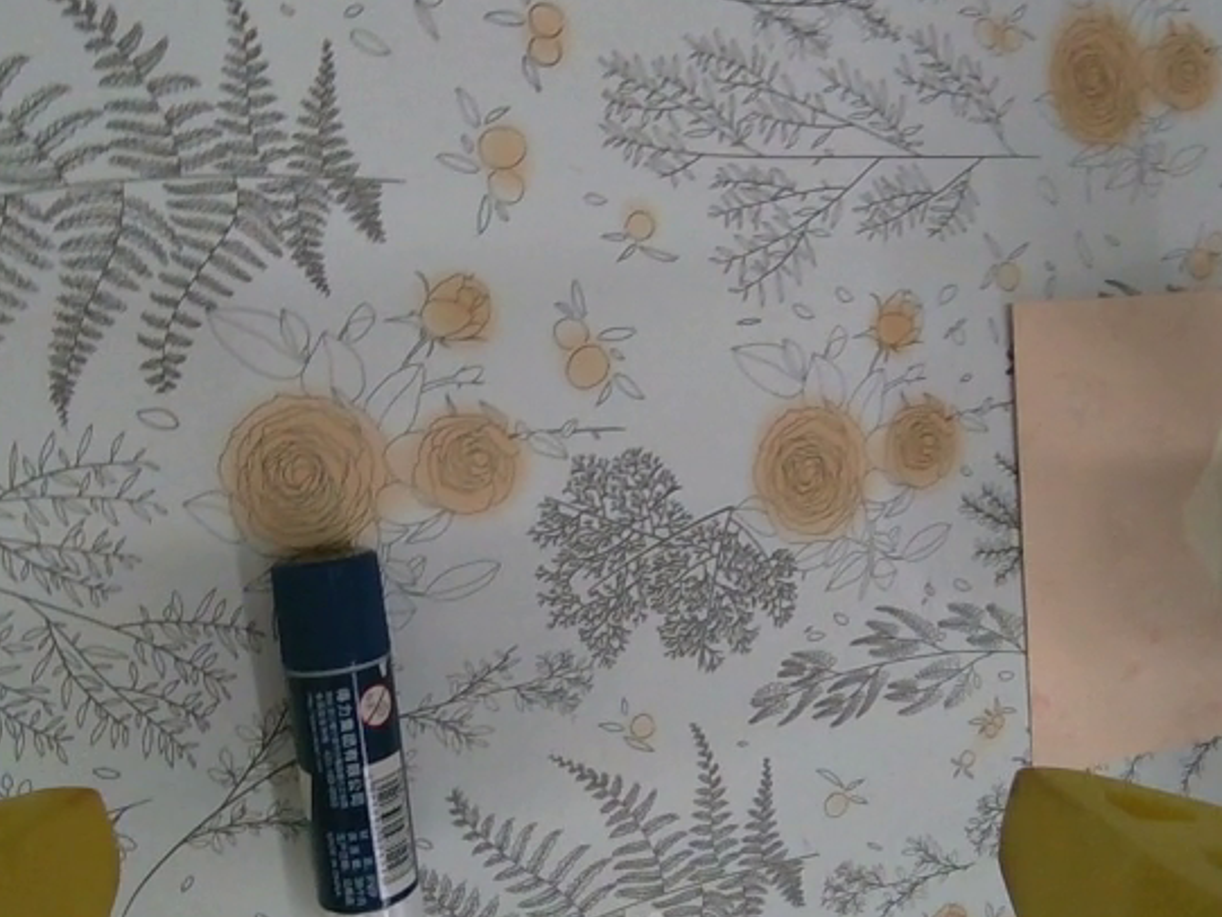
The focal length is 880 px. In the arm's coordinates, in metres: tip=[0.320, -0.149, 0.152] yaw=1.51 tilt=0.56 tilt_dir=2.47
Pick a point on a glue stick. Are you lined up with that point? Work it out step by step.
Glue stick: pixel (333, 629)
Spot straight below the gripper: (378, 650)
Offset right in the picture ≈ -0.010 m
Offset up in the picture ≈ 0.006 m
Picture right, in the arm's axes = (cos(yaw), sin(yaw)) = (cos(1.51), sin(1.51)) = (0.061, 0.998)
Picture up, in the arm's axes = (-sin(yaw), cos(yaw)) = (-0.998, 0.061)
Move = offset right · picture right + offset up · picture up = -0.010 · (0.061, 0.998) + 0.006 · (-0.998, 0.061) = (-0.007, -0.010) m
Goal = tip + move = (0.320, -0.149) + (-0.007, -0.010) = (0.313, -0.159) m
Length of the move = √((-0.007)² + (-0.010)²) = 0.012 m
Lined up (within 0.02 m)? 0.012 < 0.02, so yes
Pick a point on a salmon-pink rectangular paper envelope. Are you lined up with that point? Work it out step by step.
Salmon-pink rectangular paper envelope: pixel (1130, 385)
Spot straight below the gripper: (378, 650)
Offset right in the picture ≈ 0.254 m
Offset up in the picture ≈ 0.071 m
Picture right, in the arm's axes = (cos(yaw), sin(yaw)) = (cos(1.51), sin(1.51)) = (0.061, 0.998)
Picture up, in the arm's axes = (-sin(yaw), cos(yaw)) = (-0.998, 0.061)
Move = offset right · picture right + offset up · picture up = 0.254 · (0.061, 0.998) + 0.071 · (-0.998, 0.061) = (-0.055, 0.258) m
Goal = tip + move = (0.320, -0.149) + (-0.055, 0.258) = (0.265, 0.109) m
Length of the move = √((-0.055)² + 0.258²) = 0.264 m
Lined up (within 0.02 m)? 0.264 ≥ 0.02, so no
